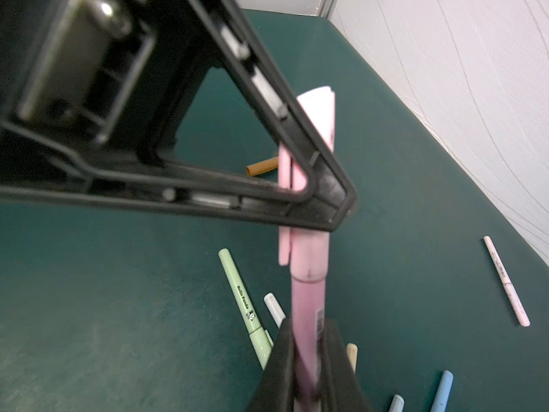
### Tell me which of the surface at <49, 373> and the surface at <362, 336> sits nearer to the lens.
surface at <49, 373>

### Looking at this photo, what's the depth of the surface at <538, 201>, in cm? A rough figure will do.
39

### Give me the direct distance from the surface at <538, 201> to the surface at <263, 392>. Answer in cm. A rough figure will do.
62

